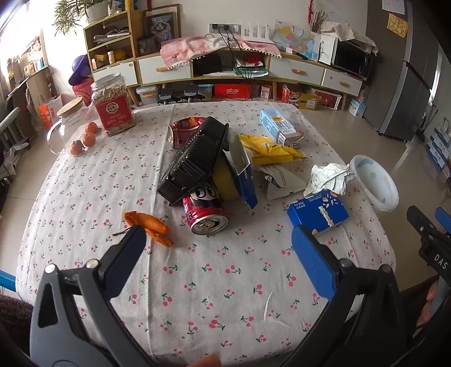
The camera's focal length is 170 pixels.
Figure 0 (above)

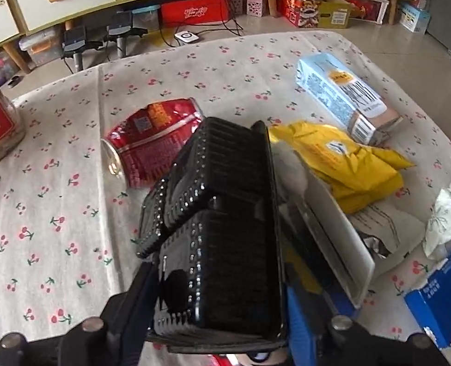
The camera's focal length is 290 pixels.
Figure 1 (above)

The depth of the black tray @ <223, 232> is 11.0 centimeters.
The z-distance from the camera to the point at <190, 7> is 99.9 centimeters.
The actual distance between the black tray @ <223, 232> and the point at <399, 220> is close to 15.9 centimeters.
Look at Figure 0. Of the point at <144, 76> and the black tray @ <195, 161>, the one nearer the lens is the black tray @ <195, 161>.
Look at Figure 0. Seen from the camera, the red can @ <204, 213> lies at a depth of 19.8 centimeters.
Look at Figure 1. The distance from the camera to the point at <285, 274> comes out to 10.3 centimeters.
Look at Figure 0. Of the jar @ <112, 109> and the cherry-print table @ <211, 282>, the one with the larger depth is the jar.
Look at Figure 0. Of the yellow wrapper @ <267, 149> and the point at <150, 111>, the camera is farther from the point at <150, 111>.
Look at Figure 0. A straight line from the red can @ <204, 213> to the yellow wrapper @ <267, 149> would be 17.6 centimeters long.
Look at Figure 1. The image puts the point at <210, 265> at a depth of 10.0 centimeters.
